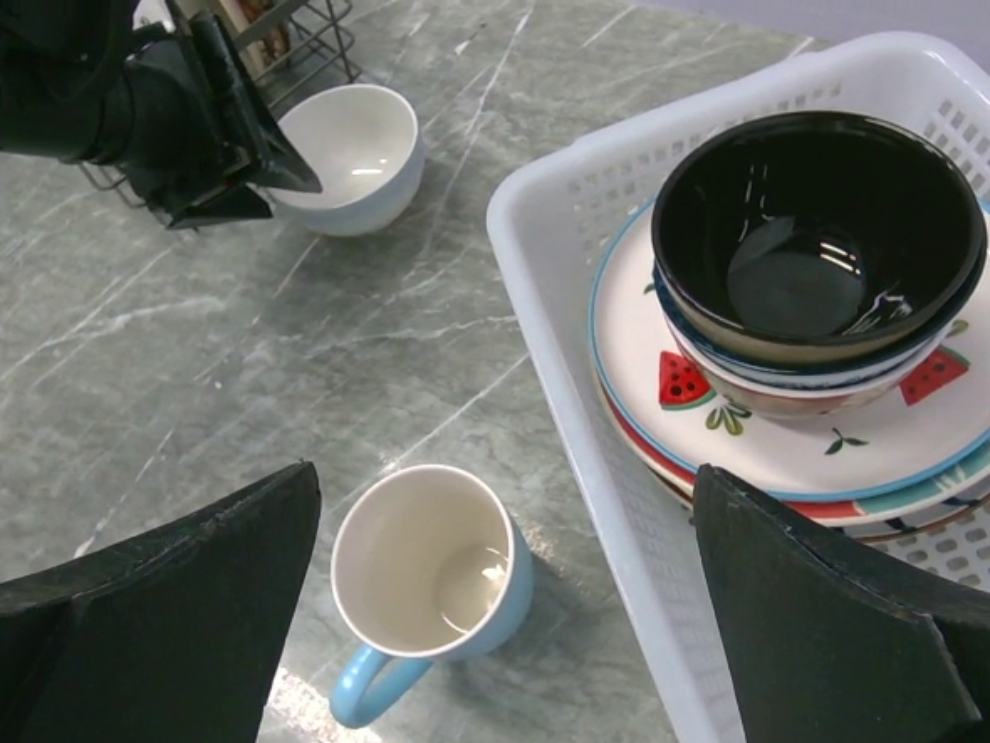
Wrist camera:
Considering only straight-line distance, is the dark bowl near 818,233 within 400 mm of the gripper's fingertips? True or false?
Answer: True
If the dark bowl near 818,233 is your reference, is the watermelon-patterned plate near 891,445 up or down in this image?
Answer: down
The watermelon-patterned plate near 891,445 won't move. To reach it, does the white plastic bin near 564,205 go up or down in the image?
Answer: down
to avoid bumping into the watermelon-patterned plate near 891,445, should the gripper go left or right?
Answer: left
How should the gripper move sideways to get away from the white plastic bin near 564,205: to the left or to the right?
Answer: left
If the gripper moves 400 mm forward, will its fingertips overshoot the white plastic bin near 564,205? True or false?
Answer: True
